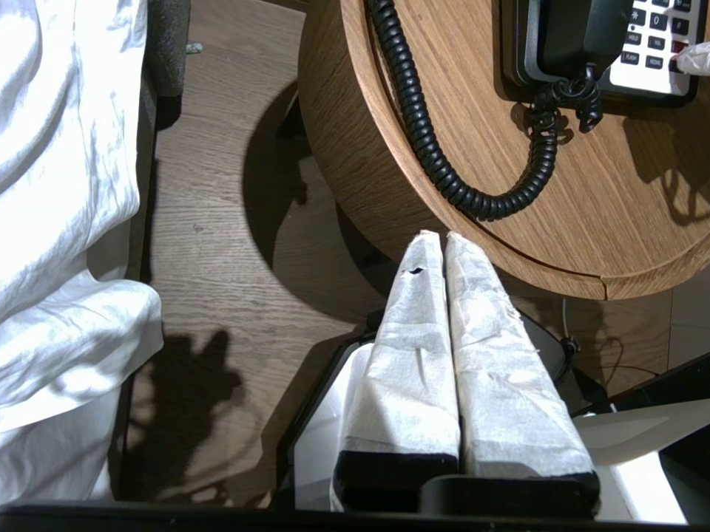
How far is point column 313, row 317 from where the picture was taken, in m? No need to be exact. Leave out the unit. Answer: 0.91
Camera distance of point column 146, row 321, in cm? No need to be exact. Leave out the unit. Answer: 34
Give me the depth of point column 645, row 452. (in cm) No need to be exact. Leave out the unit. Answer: 27
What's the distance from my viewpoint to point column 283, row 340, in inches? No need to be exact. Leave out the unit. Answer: 35
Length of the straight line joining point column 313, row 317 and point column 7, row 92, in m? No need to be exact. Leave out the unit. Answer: 0.70
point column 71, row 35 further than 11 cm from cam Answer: yep
